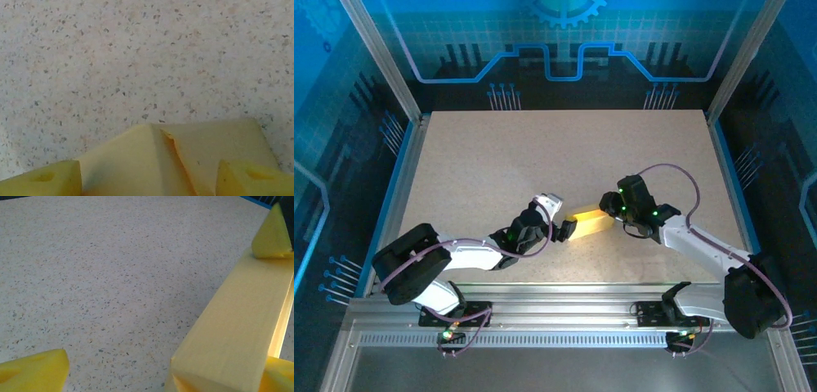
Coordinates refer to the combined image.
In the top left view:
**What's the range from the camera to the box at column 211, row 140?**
12.6 cm

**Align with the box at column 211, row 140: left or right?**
Right

